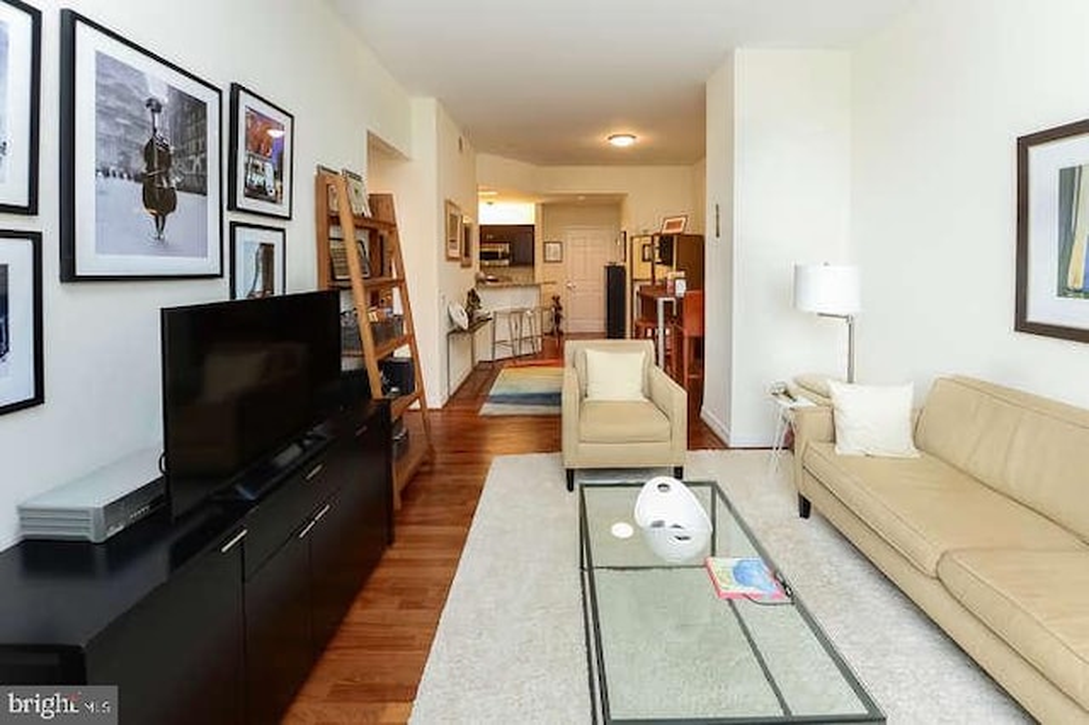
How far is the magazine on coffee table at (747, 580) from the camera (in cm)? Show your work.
Edges: (707, 559), (787, 601)
Actual span ≈ 27.8 cm
Apparent span = √((787 - 707)² + (601 - 559)²) = 90 px
Focal length ≈ 680 px
Distance from the camera = focal length · actual span / apparent span = 680 · 27.8 / 90 = 210.0 cm
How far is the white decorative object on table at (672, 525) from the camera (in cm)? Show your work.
Edges: (671, 477), (671, 563)
Actual span ≈ 30.1 cm
Apparent span = 563 - 477 = 86 px
Distance from the camera = focal length · actual span / apparent span = 680 · 30.1 / 86 = 238.0 cm
